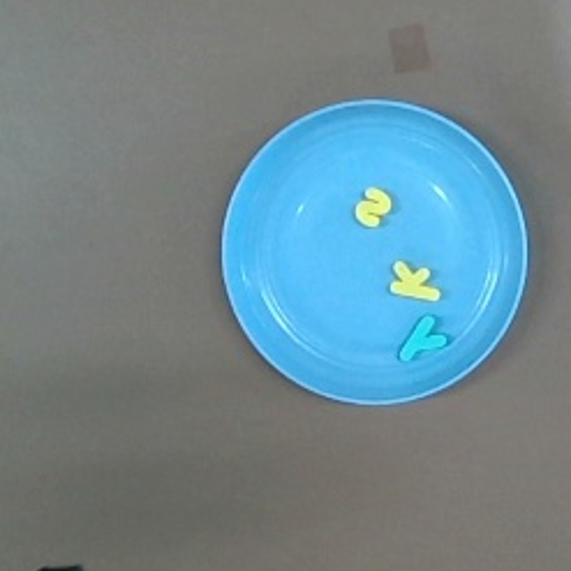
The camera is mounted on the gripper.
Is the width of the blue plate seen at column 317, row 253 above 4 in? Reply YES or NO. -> YES
